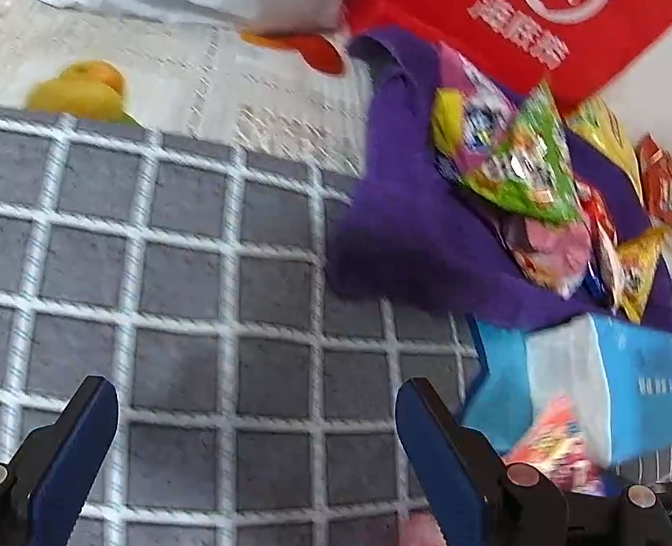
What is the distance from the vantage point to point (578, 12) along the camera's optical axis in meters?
0.284

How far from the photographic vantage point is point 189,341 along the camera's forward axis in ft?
0.578

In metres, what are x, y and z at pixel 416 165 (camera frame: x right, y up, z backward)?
(0.045, 0.057, -0.238)

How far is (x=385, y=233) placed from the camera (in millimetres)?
209

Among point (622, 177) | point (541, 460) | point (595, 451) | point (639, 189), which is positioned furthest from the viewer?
point (639, 189)

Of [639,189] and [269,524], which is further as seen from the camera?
[639,189]

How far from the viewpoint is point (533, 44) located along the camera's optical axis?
1.047 feet

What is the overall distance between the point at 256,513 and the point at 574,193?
0.739ft

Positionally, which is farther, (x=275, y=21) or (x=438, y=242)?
(x=275, y=21)

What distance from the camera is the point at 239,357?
0.600ft

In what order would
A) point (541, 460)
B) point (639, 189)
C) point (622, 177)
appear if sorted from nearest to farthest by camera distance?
point (541, 460)
point (622, 177)
point (639, 189)

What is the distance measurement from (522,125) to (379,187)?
9.1 cm

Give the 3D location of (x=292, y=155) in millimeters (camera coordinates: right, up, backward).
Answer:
(-24, 66, -250)

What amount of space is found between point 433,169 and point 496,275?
89 millimetres

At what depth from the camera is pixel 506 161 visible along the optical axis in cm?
22.9

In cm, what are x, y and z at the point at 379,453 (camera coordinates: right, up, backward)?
(2.2, -8.2, -19.7)

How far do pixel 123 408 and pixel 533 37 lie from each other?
383 millimetres

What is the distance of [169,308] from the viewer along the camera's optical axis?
17.8 cm

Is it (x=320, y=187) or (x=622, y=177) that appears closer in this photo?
(x=320, y=187)

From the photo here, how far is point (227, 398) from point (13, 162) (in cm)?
14.0

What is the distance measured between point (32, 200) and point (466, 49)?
332mm

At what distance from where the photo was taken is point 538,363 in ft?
0.852

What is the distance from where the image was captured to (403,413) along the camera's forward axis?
0.114 meters
